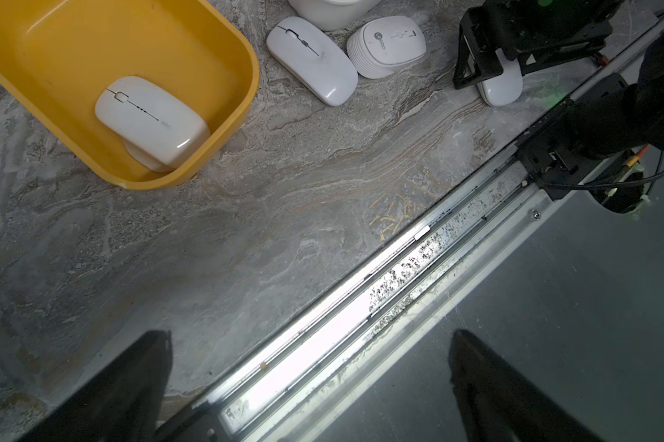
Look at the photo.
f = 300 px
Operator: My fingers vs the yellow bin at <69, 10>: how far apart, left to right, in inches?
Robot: Left by 10.0 in
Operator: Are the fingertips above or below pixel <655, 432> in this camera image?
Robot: Above
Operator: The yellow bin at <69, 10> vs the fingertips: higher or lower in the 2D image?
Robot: Higher
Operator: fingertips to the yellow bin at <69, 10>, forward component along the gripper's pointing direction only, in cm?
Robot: 29.7 cm
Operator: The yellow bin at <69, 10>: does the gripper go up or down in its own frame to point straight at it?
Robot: Up
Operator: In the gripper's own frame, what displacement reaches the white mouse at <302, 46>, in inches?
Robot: Left by 0.3 in; up by 2.5 in; forward by 11.4 in
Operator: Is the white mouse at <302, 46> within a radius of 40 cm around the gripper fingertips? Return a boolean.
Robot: True
